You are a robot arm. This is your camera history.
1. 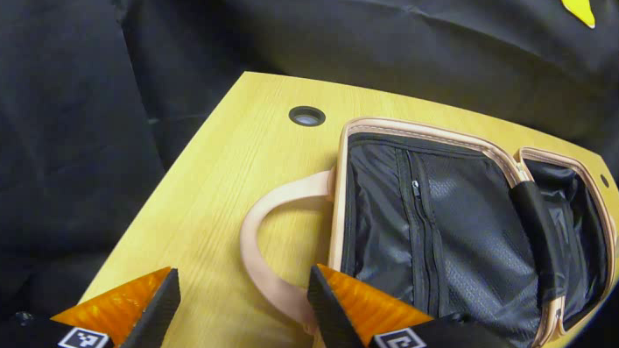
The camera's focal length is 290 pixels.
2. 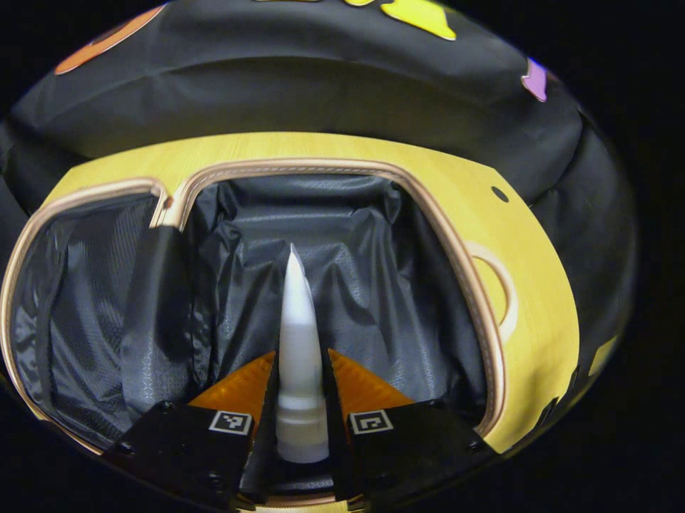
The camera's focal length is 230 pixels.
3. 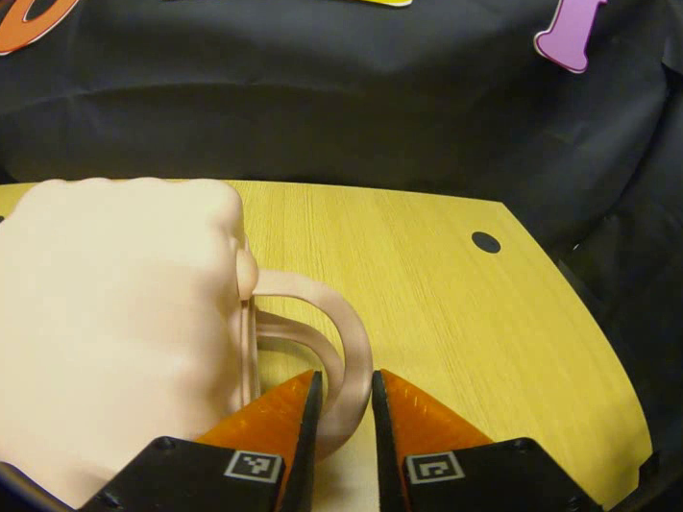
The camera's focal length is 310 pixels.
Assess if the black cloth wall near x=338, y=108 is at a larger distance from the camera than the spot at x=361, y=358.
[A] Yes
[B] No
[A] Yes
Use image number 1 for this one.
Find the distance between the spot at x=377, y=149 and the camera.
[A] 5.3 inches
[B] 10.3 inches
[B] 10.3 inches
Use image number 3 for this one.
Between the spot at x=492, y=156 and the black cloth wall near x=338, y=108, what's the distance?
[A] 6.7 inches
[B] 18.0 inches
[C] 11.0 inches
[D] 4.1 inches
[C] 11.0 inches
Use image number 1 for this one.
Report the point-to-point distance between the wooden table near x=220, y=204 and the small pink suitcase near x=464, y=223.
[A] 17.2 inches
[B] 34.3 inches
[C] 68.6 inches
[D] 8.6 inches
[D] 8.6 inches
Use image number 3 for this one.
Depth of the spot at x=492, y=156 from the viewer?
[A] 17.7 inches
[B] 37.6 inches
[A] 17.7 inches
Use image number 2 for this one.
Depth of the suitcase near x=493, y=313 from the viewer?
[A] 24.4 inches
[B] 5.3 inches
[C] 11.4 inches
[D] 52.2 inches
[B] 5.3 inches
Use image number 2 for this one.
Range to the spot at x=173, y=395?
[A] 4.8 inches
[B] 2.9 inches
[B] 2.9 inches
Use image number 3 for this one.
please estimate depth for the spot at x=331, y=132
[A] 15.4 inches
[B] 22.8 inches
[A] 15.4 inches
